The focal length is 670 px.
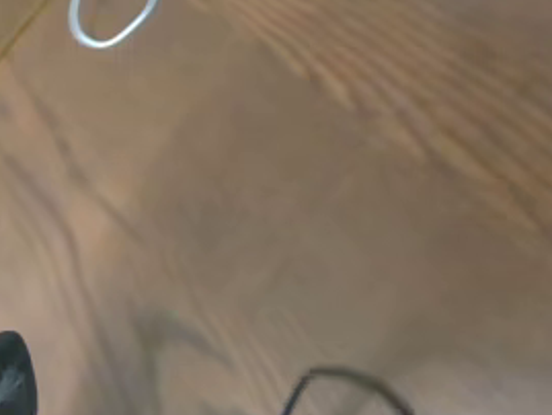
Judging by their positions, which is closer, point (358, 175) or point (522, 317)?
point (522, 317)

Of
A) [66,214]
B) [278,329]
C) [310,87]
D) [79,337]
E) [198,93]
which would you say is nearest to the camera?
[278,329]

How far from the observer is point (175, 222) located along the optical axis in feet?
1.729

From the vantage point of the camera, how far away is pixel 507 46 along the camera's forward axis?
1.363 feet

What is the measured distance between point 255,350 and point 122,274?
154mm

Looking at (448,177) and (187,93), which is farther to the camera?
(187,93)

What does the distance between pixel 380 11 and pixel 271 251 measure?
198mm

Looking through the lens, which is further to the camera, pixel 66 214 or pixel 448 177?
pixel 66 214

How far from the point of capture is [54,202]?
63.3 cm

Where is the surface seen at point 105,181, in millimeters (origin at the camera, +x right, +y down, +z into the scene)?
(-151, -24, 601)

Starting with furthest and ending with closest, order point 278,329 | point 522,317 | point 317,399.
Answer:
point 278,329, point 317,399, point 522,317

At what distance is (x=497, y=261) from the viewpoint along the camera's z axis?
0.367 meters

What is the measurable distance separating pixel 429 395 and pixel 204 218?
0.729 ft

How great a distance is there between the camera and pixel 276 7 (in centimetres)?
56.4

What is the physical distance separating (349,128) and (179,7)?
0.276m

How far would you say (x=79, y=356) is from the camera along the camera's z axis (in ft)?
1.741

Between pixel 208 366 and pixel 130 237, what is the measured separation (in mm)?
146

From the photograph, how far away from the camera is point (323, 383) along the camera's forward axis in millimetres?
401

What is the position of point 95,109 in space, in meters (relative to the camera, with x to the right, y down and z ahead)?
(-0.177, -0.097, 0.659)

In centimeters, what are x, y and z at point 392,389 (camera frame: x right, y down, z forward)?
(6.5, 10.0, 37.5)

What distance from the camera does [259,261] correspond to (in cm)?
46.4

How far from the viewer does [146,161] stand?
578mm

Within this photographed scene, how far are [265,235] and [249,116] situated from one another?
0.358 feet
